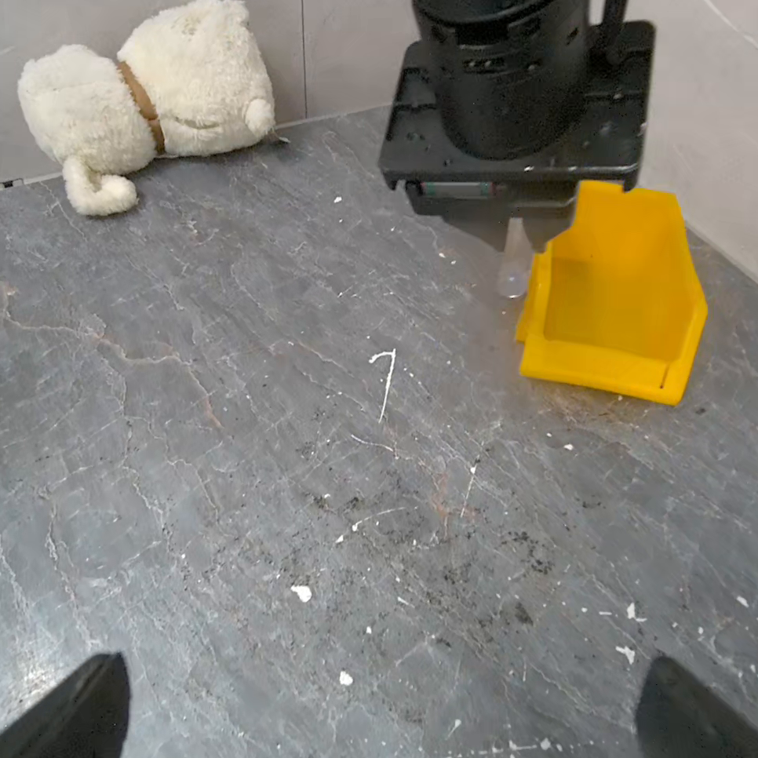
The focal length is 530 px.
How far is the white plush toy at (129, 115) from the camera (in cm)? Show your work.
Real span: about 22.4 cm
Edges: (41, 147), (264, 67)
Apparent span = sqrt((264 - 41)^2 + (147 - 67)^2) = 237 px
Depth = focal length * real span / apparent span = 530 * 22.4 / 237 = 50.1 cm
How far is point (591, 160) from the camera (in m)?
0.190
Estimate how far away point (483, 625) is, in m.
0.317
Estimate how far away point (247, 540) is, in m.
0.337
